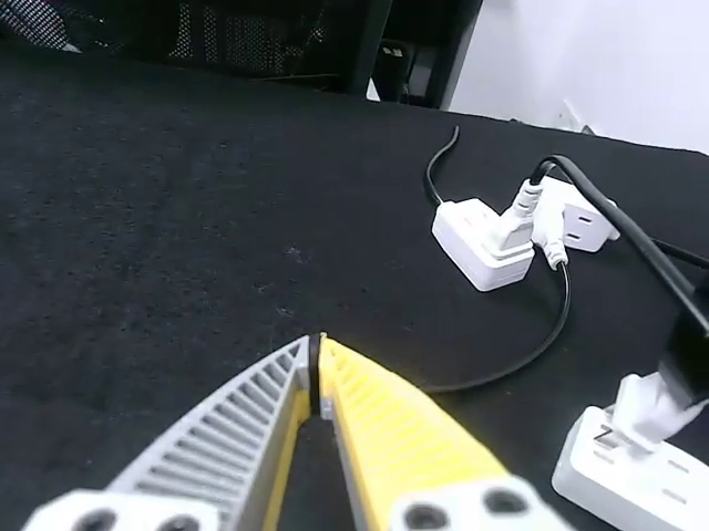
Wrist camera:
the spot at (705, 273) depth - 28 centimeters
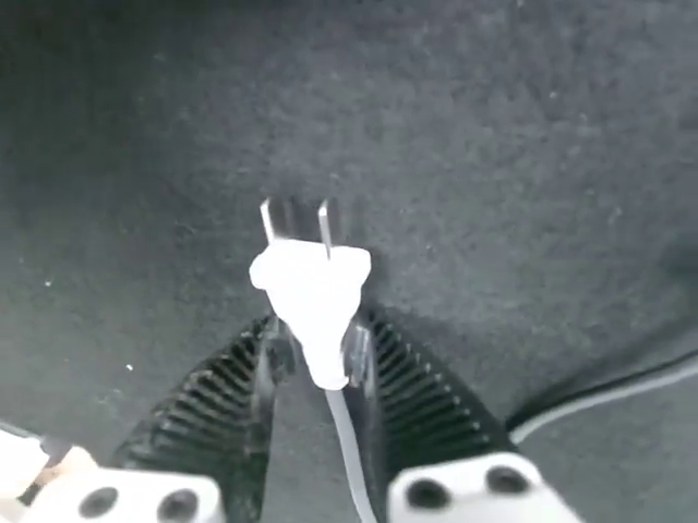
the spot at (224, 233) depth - 11 centimeters
